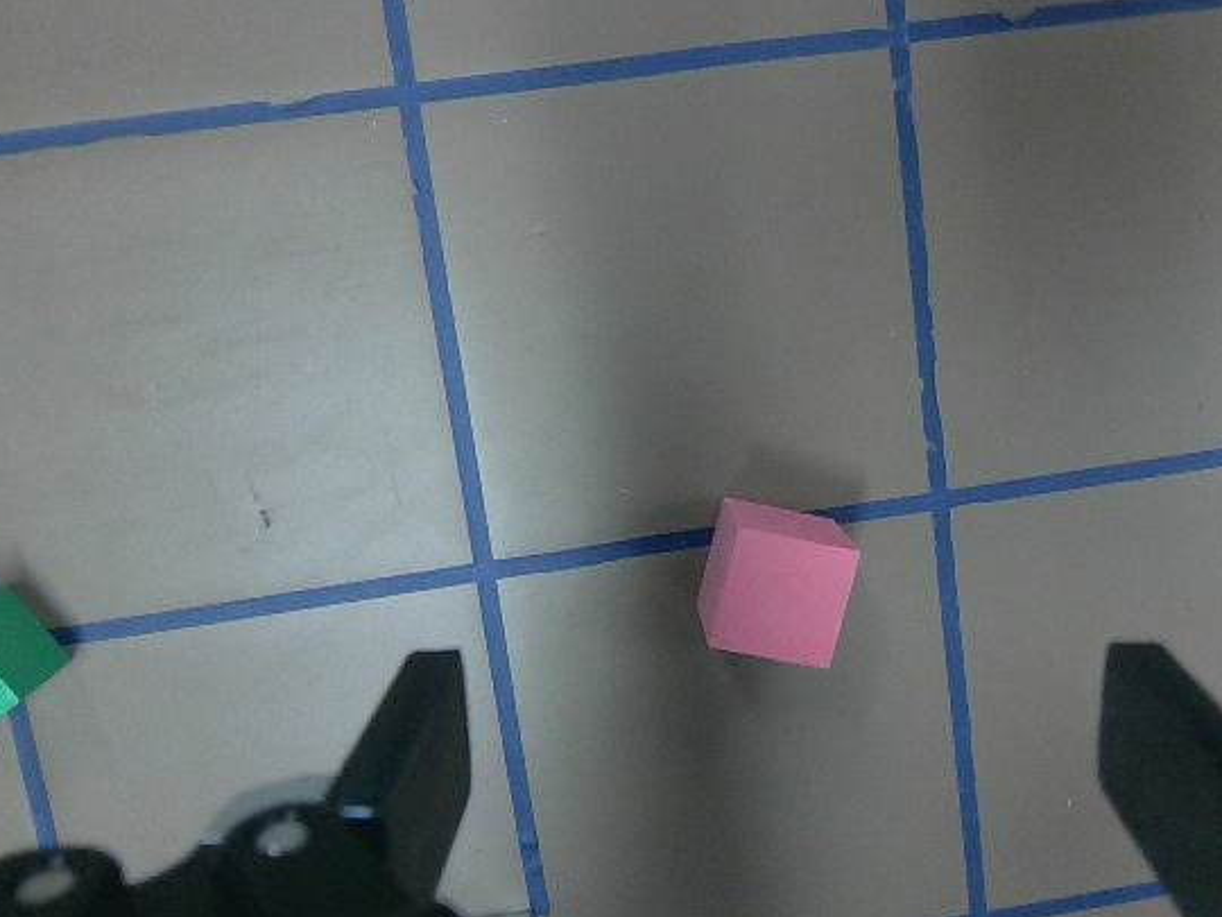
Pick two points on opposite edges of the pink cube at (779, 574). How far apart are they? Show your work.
Physical size: about 7.4 cm
Endpoints: (759, 658), (795, 511)
Size in pixels = sqrt((795 - 759)^2 + (658 - 511)^2) = 151 px
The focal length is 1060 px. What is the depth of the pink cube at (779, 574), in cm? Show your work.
Distance from the camera = focal length * physical size / size in pixels = 1060 * 7.4 / 151 = 51.9 cm
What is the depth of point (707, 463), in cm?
53.5
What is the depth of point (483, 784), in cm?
54.8
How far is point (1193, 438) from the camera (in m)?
0.56
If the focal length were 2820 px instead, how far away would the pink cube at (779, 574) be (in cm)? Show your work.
Distance from the camera = focal length * physical size / size in pixels = 2820 * 7.4 / 151 = 138.2 cm
